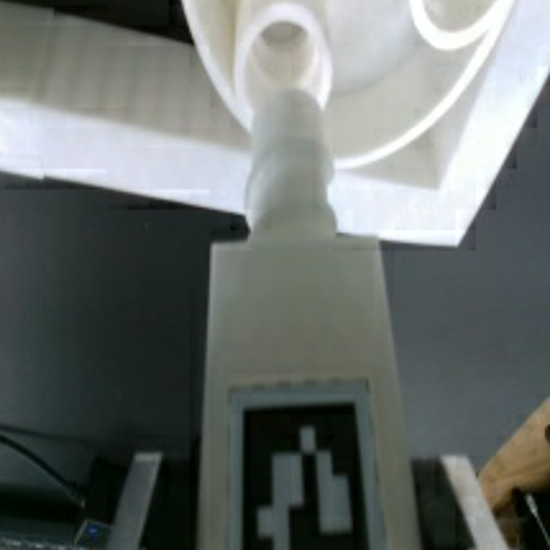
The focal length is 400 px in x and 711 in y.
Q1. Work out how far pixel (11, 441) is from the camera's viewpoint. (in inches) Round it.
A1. approximately 13in

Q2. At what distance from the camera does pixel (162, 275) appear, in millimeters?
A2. approximately 233mm

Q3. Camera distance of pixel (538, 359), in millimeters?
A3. approximately 280mm

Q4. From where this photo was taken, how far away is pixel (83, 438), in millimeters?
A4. approximately 342mm

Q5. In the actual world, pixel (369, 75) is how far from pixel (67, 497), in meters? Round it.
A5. approximately 0.38m

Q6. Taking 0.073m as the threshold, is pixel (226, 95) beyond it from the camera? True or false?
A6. true

